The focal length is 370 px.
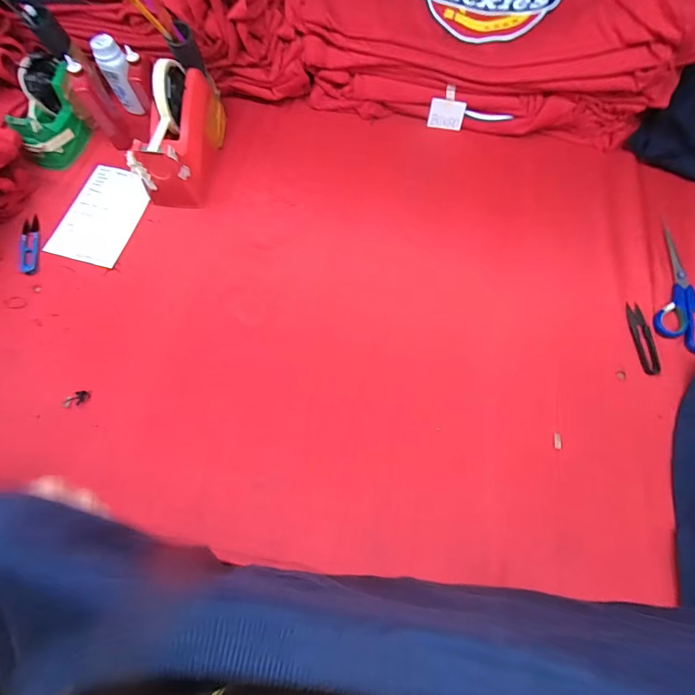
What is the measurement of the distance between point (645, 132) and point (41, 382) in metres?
0.933

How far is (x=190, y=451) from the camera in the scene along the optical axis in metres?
0.440

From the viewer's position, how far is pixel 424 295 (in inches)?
21.18

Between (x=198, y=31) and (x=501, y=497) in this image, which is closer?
(x=501, y=497)

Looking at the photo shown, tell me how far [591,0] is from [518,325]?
0.446 metres

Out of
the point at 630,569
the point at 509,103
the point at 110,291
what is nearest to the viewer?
the point at 630,569

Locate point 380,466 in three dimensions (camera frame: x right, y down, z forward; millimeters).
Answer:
(39, 141, 437)

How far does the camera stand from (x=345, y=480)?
0.435 metres

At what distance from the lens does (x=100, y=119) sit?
55.2 cm

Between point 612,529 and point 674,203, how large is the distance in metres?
0.484

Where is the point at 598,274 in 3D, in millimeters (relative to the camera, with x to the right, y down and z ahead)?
(349, -102, 512)

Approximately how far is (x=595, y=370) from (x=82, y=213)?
29.91 inches

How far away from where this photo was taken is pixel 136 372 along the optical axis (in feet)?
1.542

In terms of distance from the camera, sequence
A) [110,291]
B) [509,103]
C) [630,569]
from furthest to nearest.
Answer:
[509,103]
[110,291]
[630,569]

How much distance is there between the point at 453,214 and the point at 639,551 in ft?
1.571

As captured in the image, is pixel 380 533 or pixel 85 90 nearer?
pixel 380 533

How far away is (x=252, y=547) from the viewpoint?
0.406 metres

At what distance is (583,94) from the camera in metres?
0.540

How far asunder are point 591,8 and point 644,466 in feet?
1.952

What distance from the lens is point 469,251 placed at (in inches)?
21.56

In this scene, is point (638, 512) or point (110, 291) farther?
point (110, 291)

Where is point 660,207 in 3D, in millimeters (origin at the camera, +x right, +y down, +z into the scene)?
(464, -207, 544)

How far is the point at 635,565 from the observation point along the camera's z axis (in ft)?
1.260
